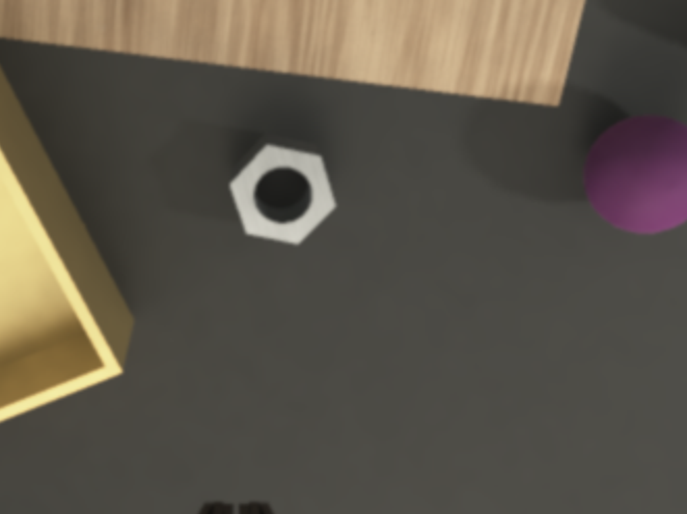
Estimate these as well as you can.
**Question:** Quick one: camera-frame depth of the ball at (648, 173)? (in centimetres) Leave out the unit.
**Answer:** 29.5

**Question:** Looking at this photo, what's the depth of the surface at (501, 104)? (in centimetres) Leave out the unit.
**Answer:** 32.0

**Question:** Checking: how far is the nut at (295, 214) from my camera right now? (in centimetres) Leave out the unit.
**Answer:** 31.4

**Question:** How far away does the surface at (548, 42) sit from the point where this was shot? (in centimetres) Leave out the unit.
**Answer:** 31.4

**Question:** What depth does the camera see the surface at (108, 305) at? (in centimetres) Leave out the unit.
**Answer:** 30.9

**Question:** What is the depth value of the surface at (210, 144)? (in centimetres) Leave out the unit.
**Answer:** 31.2

